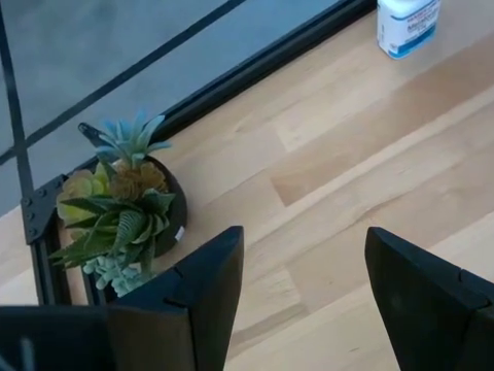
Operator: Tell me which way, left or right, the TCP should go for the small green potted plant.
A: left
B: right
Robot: A
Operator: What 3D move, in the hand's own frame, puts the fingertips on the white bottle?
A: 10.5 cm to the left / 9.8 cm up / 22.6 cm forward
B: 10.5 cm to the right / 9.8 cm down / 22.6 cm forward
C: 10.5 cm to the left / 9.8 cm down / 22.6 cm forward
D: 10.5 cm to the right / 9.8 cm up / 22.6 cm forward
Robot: D
